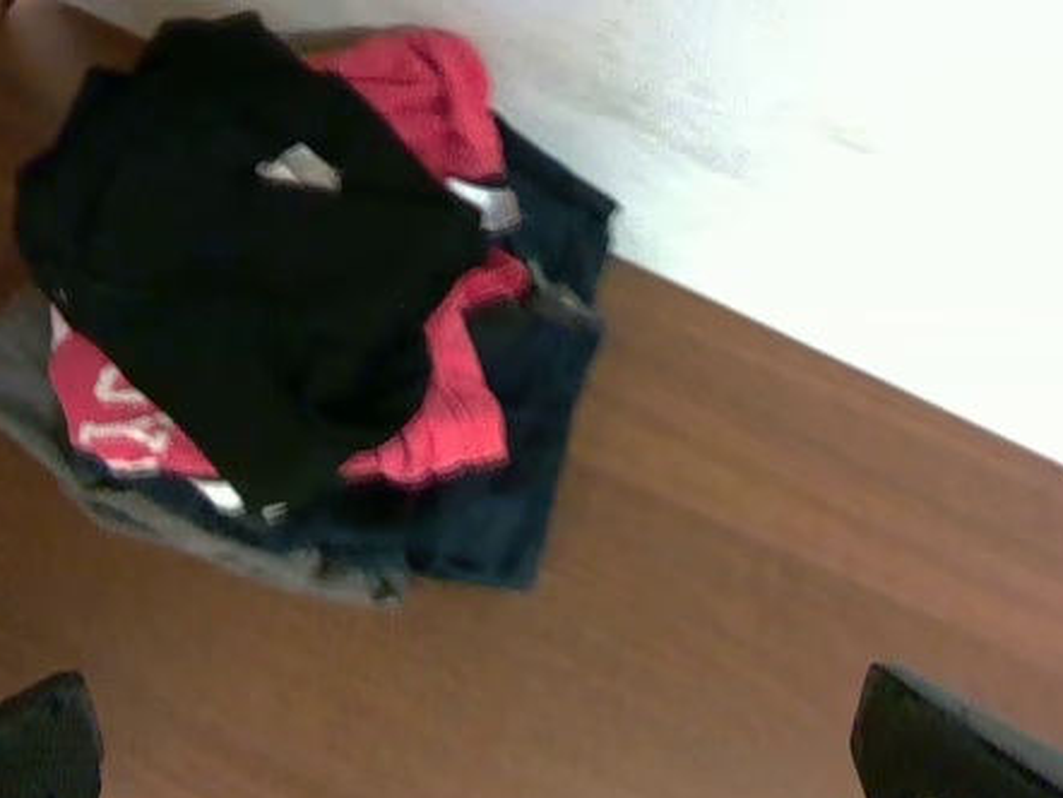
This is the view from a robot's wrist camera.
**Question:** Look at the navy garment at <458, 529>: is the black garment at <253, 287> to its left or its right in the photo?
**Answer:** left

**Question:** If the fingers spread to 41 centimeters, is the black garment at <253, 287> too wide for them? (yes/no)
**Answer:** no

**Question:** Where is the navy garment at <458, 529> vertically in the frame compared to the black garment at <253, 287>, up or down?
**Answer:** down

